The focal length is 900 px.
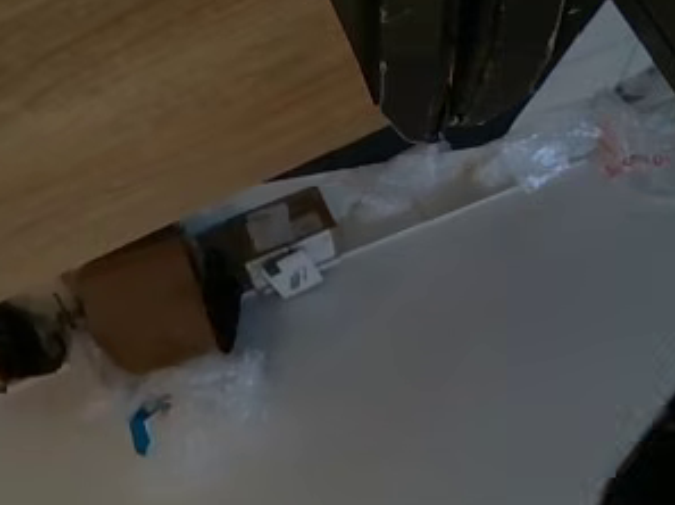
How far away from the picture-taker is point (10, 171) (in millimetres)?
352

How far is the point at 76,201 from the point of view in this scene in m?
0.389

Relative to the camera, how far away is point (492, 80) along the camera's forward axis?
88 millimetres

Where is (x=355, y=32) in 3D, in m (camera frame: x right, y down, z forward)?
(0.002, -0.020, 0.083)

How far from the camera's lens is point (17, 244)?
0.403 metres

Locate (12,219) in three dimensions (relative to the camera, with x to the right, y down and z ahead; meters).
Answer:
(-0.133, -0.014, 0.382)

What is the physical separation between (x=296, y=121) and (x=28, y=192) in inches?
4.56

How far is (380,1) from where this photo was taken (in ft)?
0.257

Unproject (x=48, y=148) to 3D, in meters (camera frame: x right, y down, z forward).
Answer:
(-0.108, -0.040, 0.349)

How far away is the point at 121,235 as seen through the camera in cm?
43.1

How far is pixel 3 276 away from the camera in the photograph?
1.393 ft

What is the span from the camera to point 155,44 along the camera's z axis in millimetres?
319

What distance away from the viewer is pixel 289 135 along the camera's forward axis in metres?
0.412
